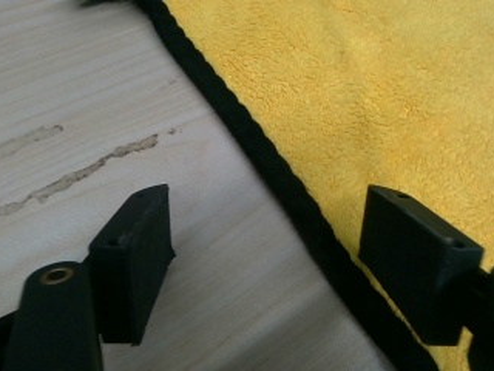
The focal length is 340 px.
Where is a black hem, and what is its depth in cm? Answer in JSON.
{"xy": [272, 166], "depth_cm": 12.6}
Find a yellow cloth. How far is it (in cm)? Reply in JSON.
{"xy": [411, 99], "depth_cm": 14.2}
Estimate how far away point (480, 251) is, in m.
0.067
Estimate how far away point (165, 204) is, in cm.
9.0
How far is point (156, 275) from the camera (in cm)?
8.1
